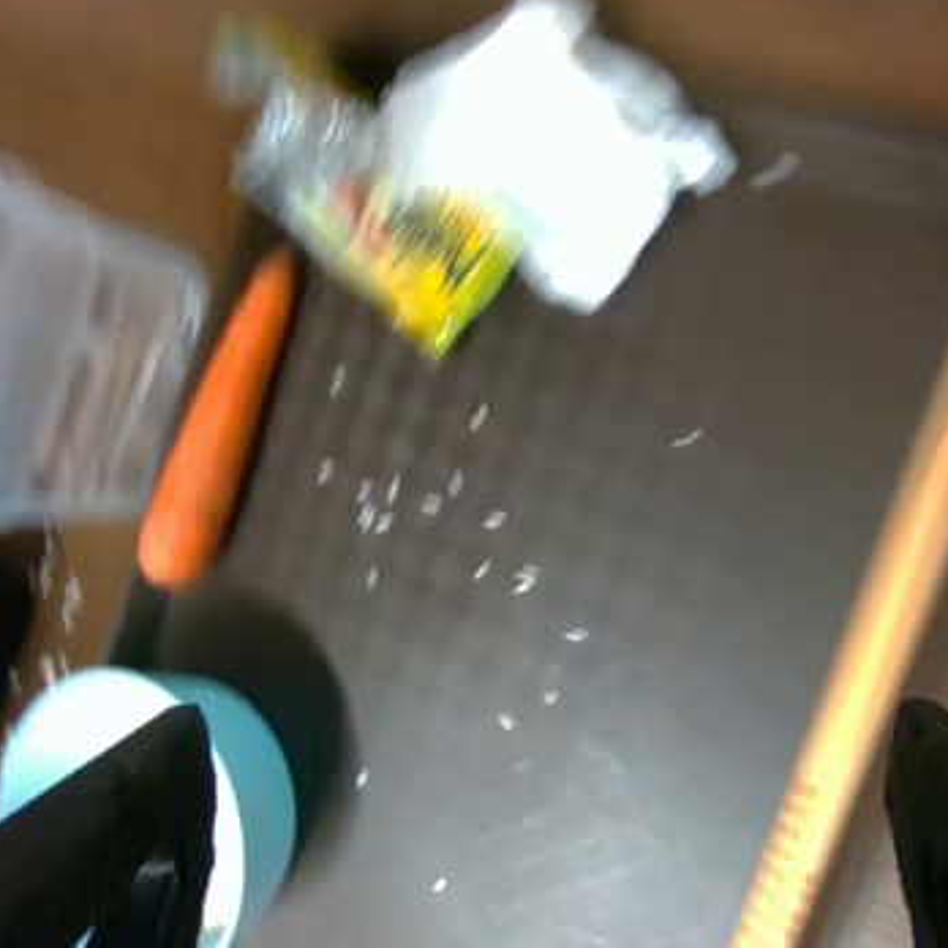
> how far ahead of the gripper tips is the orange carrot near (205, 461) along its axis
24 cm
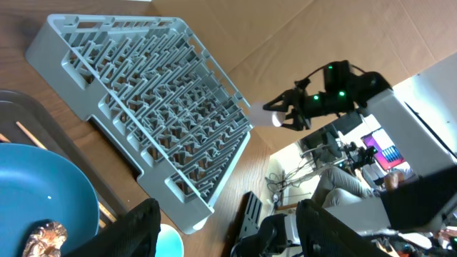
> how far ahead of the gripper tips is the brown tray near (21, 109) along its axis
28 cm
